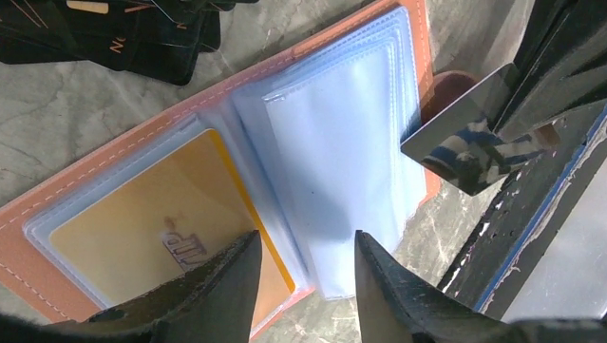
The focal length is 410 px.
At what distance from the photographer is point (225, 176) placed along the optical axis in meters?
0.139

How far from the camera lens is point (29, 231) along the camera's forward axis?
0.368ft

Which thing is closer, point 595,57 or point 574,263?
point 595,57

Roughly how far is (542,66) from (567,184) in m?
0.196

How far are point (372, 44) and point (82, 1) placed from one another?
89 millimetres

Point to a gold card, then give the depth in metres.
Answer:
(147, 240), 0.133 metres

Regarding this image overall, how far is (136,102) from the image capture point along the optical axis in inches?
4.56

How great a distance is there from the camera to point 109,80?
0.361 ft

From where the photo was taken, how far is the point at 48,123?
0.106 metres

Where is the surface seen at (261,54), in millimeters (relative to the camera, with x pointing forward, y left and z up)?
(131, 13, 37)

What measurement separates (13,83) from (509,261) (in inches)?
12.37

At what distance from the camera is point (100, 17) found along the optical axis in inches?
3.94

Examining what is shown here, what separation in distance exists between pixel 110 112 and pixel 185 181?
3.0 cm

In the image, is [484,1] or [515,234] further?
[515,234]

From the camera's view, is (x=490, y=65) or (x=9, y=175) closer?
(x=9, y=175)

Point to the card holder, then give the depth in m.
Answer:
(5, 240), 0.110 m

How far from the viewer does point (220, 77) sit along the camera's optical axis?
12.7 centimetres

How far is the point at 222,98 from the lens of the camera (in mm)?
129

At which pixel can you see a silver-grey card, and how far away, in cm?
(465, 150), 18.0 cm

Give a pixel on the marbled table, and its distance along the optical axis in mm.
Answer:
(14, 131), 103 mm

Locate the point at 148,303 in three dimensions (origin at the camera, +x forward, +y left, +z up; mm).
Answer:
(81, 31, -26)
